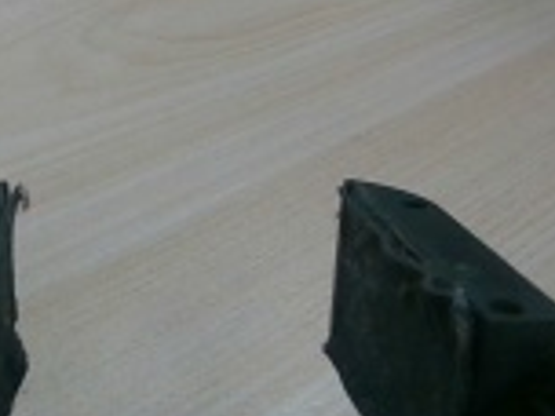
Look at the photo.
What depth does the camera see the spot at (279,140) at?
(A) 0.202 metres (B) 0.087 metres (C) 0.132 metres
(A)
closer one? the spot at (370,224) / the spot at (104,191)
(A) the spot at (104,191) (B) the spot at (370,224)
(B)
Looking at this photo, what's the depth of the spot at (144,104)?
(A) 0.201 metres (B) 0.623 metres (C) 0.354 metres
(A)
